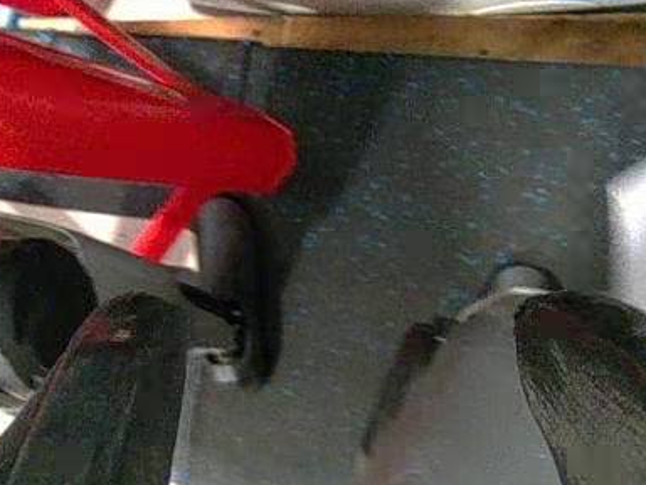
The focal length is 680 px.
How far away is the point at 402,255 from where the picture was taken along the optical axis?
0.628 m

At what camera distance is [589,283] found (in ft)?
1.926

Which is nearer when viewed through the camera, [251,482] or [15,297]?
[15,297]

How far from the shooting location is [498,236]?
0.606m

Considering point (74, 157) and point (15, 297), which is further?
point (74, 157)

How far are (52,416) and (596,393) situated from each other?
0.197ft

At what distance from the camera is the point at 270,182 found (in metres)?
0.644

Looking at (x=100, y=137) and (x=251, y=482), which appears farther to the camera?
(x=251, y=482)

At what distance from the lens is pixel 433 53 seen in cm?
62.8

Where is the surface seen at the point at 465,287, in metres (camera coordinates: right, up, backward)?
(0.124, -0.038, -0.615)

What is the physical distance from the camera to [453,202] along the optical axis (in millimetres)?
614

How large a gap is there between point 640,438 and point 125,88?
0.442 m

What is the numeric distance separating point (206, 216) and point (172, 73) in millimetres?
149

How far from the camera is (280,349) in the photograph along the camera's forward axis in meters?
0.671

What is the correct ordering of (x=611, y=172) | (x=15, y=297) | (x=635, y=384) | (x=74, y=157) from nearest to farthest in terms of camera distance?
(x=635, y=384) → (x=15, y=297) → (x=74, y=157) → (x=611, y=172)

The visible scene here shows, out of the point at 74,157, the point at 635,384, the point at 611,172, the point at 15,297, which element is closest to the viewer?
the point at 635,384

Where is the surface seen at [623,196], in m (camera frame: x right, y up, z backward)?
(0.239, 0.038, -0.574)

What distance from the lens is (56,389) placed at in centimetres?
6.8

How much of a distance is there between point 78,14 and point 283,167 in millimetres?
254

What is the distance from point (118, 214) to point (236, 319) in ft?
0.806

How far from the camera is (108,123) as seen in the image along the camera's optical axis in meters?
0.443

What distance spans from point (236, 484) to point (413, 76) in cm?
44.1

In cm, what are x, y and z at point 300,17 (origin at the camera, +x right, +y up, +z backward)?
(-2.3, 22.4, -67.9)
